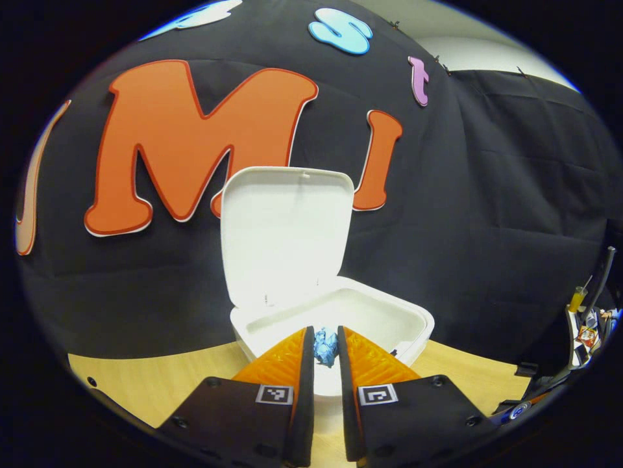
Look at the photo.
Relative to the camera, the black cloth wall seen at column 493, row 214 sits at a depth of 60.8 centimetres.
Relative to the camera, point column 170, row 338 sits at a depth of 29.3 centimetres.
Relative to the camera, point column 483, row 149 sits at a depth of 58.9 centimetres.
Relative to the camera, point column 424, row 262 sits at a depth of 69.0 centimetres.
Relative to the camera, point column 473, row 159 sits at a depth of 64.6 centimetres.
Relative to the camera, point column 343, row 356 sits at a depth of 9.4 centimetres.
